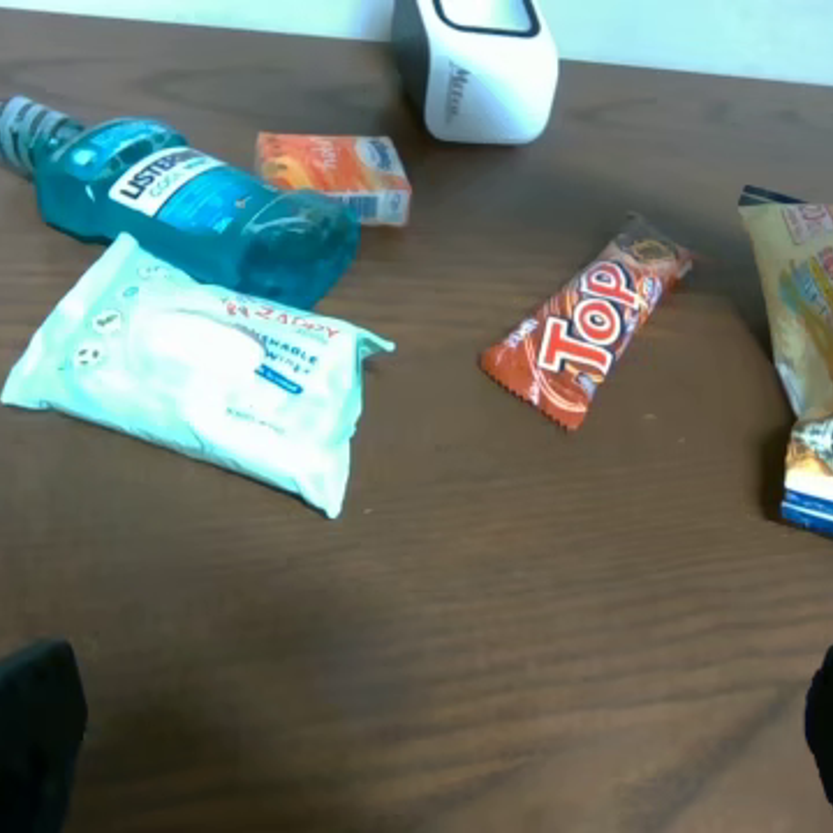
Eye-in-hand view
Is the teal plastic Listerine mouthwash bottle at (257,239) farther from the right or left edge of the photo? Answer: right
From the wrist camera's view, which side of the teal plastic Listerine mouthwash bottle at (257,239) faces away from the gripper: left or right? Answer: left
